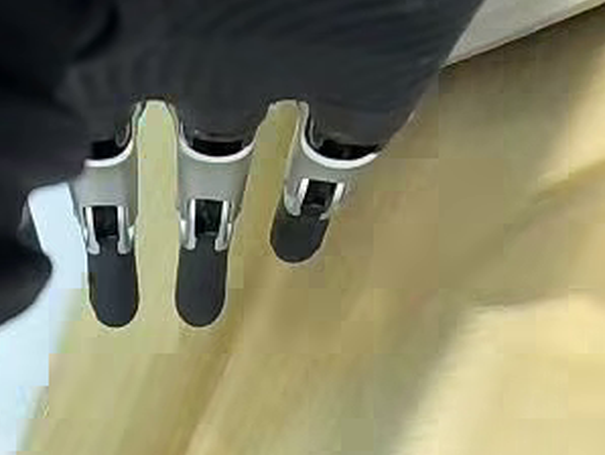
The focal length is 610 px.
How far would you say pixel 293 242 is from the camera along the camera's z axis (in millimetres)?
149

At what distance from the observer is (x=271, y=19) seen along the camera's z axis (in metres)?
0.07

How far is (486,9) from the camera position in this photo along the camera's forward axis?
0.498ft

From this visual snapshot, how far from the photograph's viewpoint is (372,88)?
83 millimetres

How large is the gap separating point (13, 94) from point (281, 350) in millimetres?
190

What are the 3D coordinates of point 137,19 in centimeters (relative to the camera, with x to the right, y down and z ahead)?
(-1.5, -1.9, 5.9)

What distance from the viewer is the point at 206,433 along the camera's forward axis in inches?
10.05

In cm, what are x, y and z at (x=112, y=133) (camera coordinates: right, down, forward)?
(-2.9, -1.5, 9.6)

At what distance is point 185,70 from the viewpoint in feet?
0.23

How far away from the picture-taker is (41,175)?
53mm

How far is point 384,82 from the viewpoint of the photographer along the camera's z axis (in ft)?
0.27

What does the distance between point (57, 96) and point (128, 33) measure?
0.01 meters

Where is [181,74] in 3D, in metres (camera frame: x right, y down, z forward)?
(-0.013, -0.017, 0.070)

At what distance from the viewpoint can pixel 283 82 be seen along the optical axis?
0.08 m
